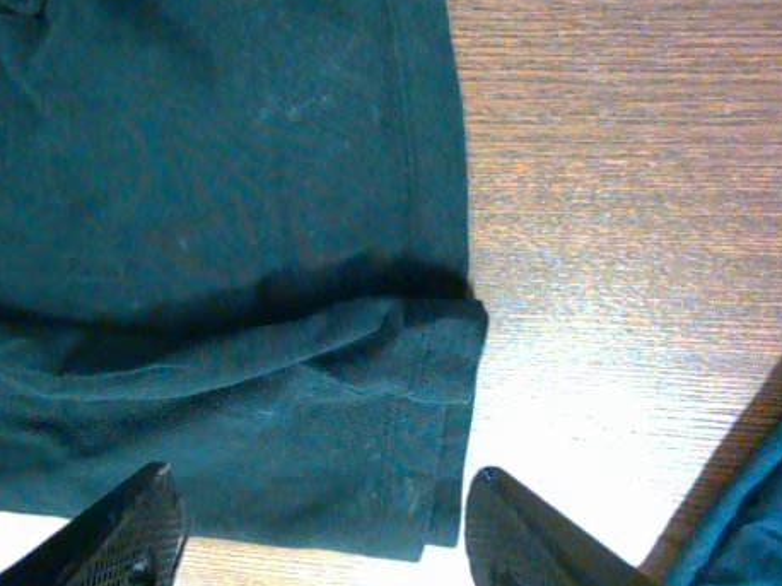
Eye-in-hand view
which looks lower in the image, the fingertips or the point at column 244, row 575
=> the point at column 244, row 575
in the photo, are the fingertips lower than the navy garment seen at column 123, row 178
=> yes
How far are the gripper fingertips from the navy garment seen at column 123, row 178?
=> approx. 191 millimeters
